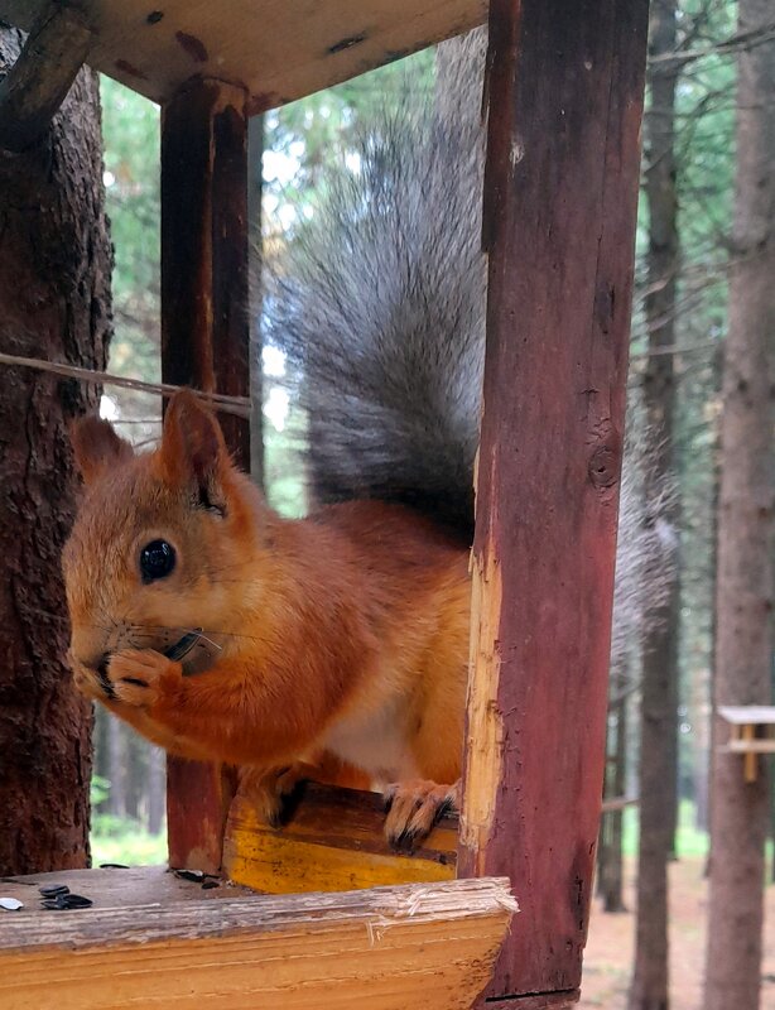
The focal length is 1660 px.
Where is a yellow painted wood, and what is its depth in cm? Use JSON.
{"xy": [330, 846], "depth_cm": 39.8}
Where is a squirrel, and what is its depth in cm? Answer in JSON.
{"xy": [372, 516], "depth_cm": 46.6}
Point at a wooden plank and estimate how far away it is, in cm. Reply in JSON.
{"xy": [206, 351], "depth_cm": 44.7}
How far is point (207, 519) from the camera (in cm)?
39.8
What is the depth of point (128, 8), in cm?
41.0
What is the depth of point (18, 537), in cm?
44.9
